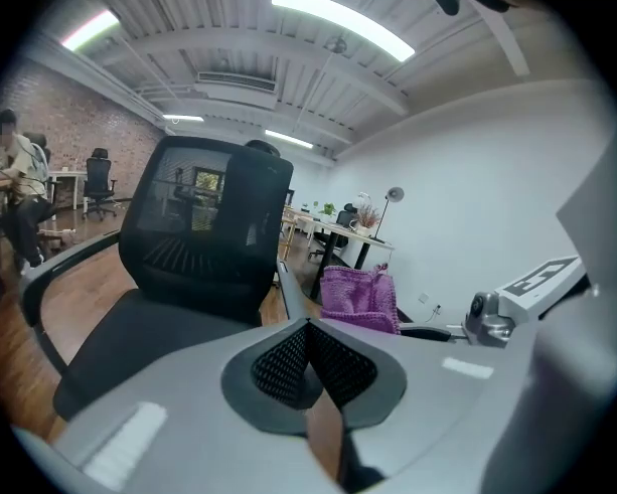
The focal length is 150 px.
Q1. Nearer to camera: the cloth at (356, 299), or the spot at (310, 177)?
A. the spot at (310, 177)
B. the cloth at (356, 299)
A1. B.

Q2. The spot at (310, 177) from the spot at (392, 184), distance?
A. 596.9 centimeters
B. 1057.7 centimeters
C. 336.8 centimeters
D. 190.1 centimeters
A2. C.

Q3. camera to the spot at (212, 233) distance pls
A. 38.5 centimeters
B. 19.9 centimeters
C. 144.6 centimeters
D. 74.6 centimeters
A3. A.

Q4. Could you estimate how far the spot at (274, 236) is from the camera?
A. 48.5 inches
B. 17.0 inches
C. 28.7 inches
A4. B.

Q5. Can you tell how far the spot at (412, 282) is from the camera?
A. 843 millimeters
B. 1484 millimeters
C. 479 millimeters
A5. B.

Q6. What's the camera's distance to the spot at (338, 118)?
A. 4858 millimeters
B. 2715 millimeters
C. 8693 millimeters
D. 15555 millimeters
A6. B.

